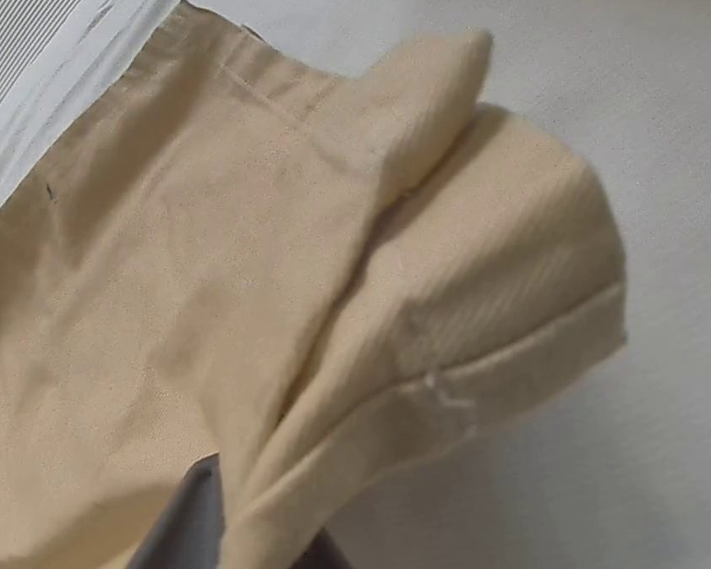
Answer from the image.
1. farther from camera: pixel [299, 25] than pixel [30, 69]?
no
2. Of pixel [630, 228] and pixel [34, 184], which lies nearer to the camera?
pixel [630, 228]
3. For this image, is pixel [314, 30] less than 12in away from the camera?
yes
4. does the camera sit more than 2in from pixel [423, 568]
yes
